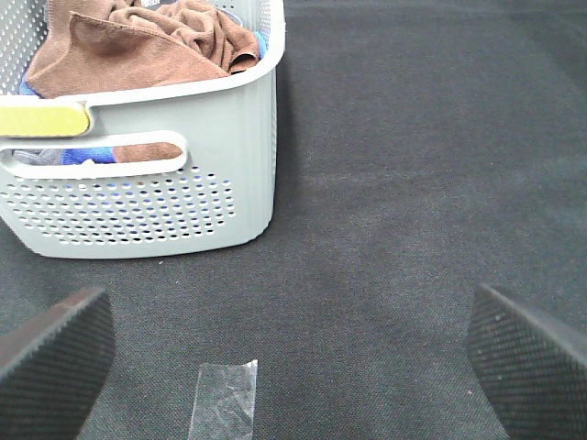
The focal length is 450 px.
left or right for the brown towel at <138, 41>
Left.

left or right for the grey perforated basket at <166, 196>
Left.

